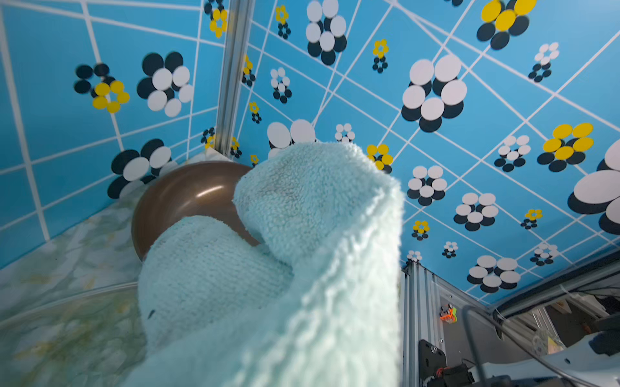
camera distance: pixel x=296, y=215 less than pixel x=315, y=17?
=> yes
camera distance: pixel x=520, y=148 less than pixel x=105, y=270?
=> no
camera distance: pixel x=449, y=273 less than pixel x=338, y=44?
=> no
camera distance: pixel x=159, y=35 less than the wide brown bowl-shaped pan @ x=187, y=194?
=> yes
